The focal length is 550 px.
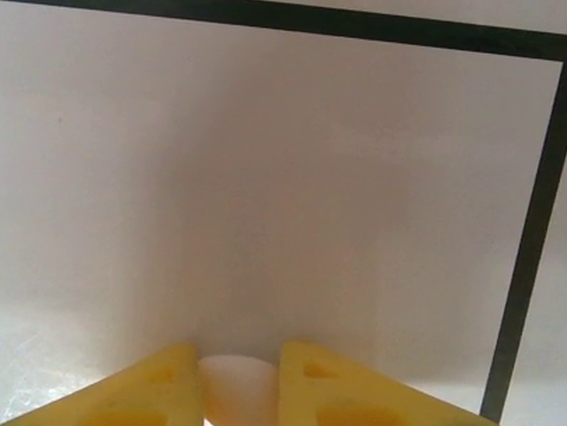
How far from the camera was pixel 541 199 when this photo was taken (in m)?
0.091

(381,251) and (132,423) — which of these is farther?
(381,251)

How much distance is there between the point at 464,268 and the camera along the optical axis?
94 millimetres

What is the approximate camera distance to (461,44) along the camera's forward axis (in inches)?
3.28

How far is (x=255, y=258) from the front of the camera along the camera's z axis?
0.299 feet

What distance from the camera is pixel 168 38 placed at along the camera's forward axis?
0.262 ft

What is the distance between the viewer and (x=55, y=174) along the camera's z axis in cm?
8.5

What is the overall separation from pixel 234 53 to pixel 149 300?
43 millimetres

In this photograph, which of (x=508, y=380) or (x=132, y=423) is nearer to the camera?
(x=132, y=423)

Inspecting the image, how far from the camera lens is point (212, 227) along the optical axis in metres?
0.089

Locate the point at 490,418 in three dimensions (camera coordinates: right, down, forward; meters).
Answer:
(0.036, 0.036, 0.103)

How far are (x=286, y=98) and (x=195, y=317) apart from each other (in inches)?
1.55

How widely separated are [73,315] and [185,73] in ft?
0.148

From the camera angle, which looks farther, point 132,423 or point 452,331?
point 452,331

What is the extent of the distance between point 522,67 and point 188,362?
6.7cm

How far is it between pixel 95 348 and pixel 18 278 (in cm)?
1.8

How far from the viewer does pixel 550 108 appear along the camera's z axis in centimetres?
8.7

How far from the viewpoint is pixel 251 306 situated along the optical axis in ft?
0.308

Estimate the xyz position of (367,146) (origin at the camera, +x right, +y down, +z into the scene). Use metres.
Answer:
(0.013, -0.010, 0.087)

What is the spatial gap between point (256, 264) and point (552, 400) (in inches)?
2.24

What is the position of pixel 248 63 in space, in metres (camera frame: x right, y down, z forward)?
(-0.005, -0.022, 0.082)
